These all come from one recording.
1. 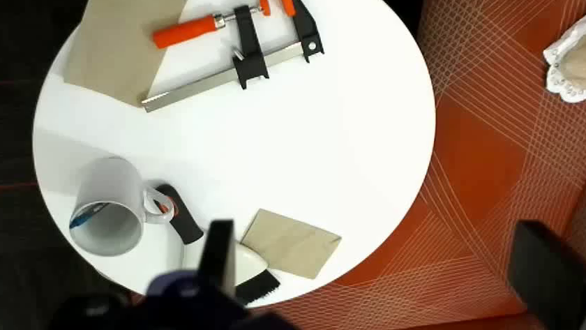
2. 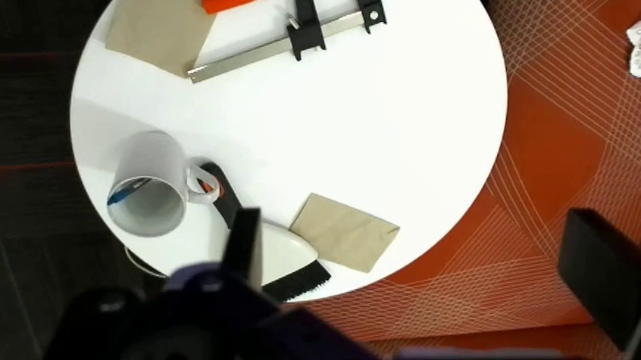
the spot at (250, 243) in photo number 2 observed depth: 13.5 cm
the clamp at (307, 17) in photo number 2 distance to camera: 66.7 cm
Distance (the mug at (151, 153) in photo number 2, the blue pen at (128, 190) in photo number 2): 5.2 cm
